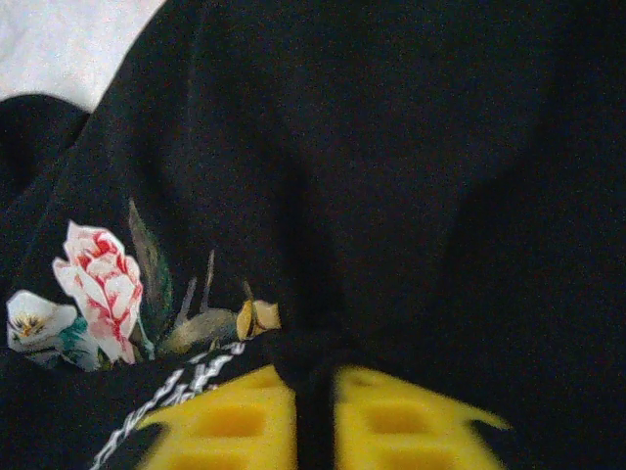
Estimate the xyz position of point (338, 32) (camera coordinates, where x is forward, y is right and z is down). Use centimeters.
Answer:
(10.1, 0.8, -5.4)

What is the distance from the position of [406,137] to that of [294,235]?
0.131 ft

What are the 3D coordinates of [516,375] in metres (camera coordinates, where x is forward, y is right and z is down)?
(0.093, 0.051, 0.034)

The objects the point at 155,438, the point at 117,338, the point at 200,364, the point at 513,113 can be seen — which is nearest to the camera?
the point at 155,438

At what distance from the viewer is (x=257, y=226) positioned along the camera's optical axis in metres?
0.11

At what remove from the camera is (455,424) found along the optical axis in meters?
0.06

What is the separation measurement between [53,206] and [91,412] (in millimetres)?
80

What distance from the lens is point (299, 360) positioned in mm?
85

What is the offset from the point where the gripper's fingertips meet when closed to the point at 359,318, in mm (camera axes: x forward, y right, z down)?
(13, 13, -12)

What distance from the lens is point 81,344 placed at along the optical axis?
154 mm

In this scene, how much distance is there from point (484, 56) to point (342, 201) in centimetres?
4.9

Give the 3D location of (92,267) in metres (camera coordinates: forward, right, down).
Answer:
(0.147, -0.083, 0.012)

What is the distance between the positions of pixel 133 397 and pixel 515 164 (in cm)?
12.9

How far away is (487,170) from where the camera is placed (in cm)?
9.2

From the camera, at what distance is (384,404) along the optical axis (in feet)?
0.23

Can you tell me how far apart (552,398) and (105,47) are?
0.703 ft

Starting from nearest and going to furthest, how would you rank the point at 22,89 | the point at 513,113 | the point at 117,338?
the point at 513,113, the point at 117,338, the point at 22,89

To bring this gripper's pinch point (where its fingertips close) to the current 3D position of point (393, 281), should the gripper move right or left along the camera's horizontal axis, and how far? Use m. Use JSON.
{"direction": "right", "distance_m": 0.021}

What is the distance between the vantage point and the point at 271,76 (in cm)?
10.7

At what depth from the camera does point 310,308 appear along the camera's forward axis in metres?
0.11

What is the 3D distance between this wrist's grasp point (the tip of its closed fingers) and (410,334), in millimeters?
29

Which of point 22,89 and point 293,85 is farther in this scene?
point 22,89

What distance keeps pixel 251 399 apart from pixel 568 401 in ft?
0.24

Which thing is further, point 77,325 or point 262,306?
point 77,325

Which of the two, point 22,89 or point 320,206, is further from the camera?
point 22,89

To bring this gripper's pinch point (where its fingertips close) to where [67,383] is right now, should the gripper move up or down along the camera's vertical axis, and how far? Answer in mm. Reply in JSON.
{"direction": "down", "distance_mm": 20}

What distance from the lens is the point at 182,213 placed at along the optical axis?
5.20 inches
